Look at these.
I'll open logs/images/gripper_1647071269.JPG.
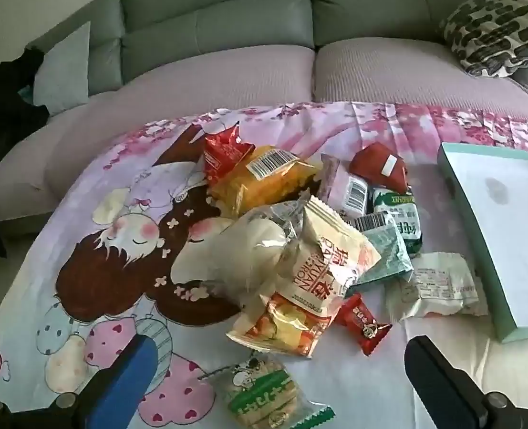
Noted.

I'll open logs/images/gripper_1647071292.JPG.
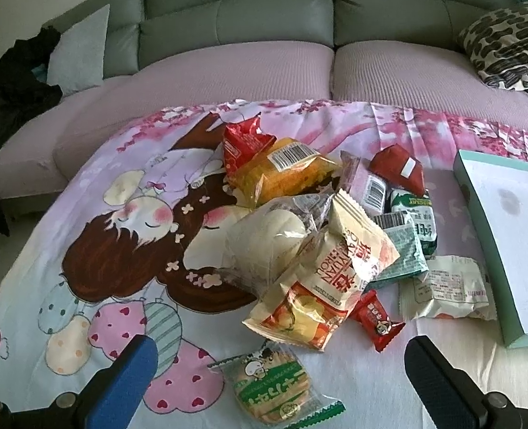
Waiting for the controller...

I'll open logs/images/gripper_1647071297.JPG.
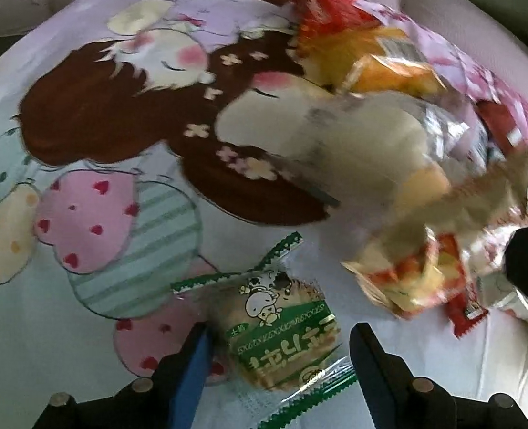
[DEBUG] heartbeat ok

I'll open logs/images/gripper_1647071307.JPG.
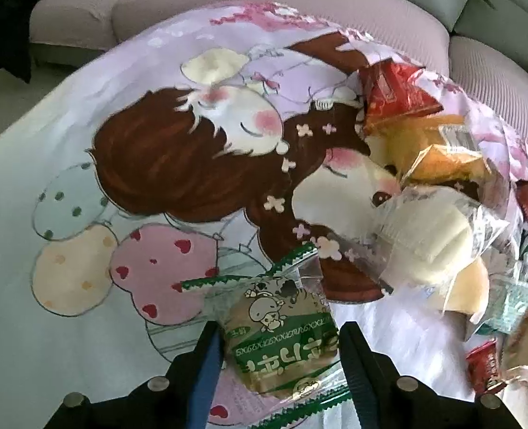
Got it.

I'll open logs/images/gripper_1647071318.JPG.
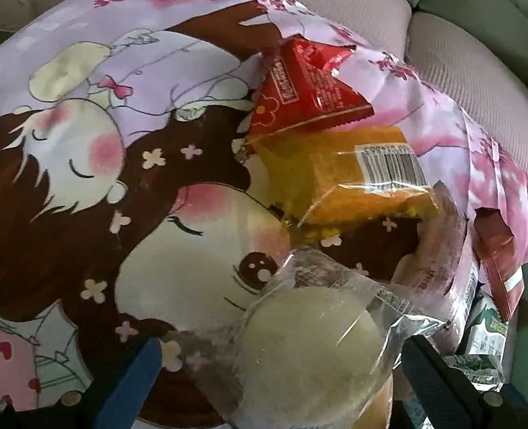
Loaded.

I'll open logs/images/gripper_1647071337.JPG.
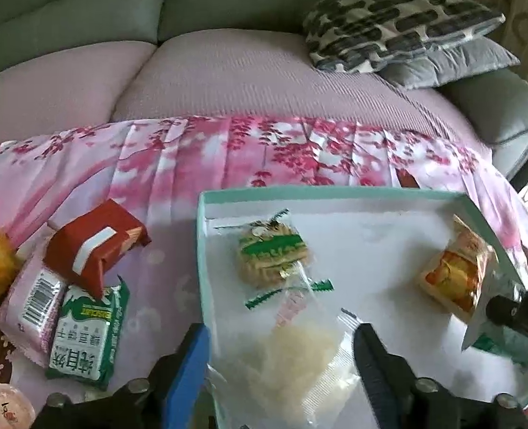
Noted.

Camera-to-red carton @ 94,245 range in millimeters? 165 millimeters.
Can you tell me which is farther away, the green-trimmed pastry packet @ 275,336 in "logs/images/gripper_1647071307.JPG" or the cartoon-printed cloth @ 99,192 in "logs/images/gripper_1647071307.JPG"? The cartoon-printed cloth.
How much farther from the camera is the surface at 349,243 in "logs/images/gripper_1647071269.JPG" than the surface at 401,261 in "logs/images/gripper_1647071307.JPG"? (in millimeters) 30 millimeters.
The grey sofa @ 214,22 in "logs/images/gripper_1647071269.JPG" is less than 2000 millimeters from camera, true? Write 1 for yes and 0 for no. 1
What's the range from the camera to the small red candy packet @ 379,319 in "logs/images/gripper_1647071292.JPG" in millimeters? 183 millimeters.
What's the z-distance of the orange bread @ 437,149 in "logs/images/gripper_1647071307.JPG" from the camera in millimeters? 179 millimeters.
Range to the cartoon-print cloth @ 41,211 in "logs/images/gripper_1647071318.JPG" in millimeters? 121 millimeters.
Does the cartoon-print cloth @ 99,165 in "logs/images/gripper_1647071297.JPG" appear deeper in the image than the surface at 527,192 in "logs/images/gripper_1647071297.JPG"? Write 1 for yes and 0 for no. 1
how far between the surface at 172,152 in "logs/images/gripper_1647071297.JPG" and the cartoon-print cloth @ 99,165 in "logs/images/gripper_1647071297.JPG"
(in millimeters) 42 millimeters.
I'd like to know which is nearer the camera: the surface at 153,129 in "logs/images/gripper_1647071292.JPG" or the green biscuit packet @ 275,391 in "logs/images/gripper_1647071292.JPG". The green biscuit packet @ 275,391 in "logs/images/gripper_1647071292.JPG".
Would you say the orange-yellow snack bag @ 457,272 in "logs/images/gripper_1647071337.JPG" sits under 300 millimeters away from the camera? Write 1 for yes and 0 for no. 1
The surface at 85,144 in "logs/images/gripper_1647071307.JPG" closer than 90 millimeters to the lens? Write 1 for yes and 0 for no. 0
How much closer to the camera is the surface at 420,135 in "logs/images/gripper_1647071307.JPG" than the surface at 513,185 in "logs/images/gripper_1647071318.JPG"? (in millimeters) 60 millimeters.
